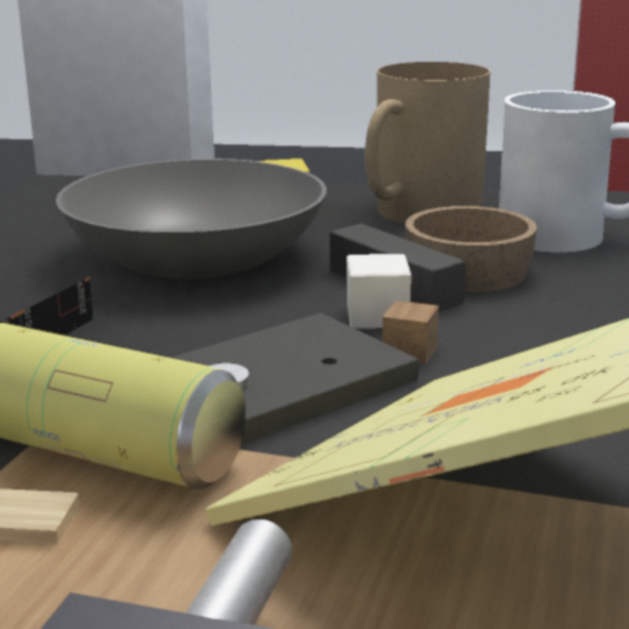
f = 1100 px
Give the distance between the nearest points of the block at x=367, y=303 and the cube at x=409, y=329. ~1.8 centimetres
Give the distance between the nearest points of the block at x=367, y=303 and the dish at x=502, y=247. ~3.6 centimetres
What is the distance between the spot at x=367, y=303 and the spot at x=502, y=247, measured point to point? ~10.6 centimetres
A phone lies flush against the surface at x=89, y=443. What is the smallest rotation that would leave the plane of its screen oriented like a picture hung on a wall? ~12 degrees
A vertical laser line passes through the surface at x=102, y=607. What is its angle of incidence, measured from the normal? ~0 degrees
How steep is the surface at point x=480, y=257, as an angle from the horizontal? ~86 degrees
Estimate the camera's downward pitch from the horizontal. ~22 degrees
